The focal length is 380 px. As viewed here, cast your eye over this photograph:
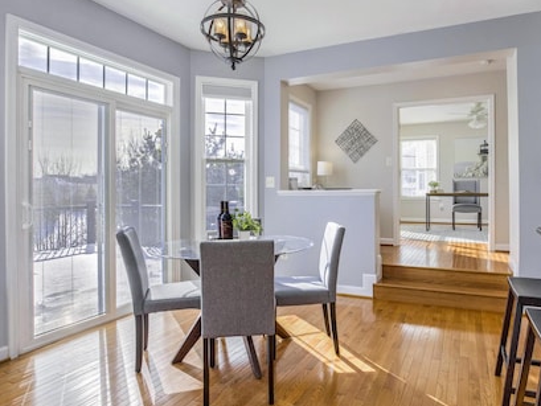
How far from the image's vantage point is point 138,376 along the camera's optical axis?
2.48m

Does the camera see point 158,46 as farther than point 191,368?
Yes

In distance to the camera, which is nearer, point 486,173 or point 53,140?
point 53,140

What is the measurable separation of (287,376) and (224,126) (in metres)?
2.86

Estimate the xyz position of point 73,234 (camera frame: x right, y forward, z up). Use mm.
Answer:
(-1544, 3215, -246)

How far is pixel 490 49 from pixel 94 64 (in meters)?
3.47

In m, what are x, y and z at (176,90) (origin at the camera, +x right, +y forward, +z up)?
(-0.97, 4.10, 1.19)

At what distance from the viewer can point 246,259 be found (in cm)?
206

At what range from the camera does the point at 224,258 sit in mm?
2053

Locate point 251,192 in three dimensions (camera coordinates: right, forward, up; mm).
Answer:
(-193, 4446, 127)

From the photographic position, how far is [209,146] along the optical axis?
4.33 m

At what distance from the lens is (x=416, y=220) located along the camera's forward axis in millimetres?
8675

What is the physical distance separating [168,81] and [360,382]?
11.0 ft

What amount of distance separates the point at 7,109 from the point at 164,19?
1.53m

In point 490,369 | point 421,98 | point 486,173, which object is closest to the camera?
point 490,369

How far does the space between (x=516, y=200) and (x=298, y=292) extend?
7.12 ft

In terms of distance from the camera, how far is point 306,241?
2928 millimetres

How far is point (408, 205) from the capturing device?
870 cm

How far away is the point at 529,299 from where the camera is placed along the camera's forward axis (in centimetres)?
190

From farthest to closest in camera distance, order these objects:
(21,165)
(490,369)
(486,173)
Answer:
1. (486,173)
2. (21,165)
3. (490,369)

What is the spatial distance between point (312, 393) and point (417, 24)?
126 inches

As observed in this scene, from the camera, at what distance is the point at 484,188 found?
25.3 ft

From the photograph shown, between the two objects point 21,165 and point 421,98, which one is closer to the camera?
point 21,165
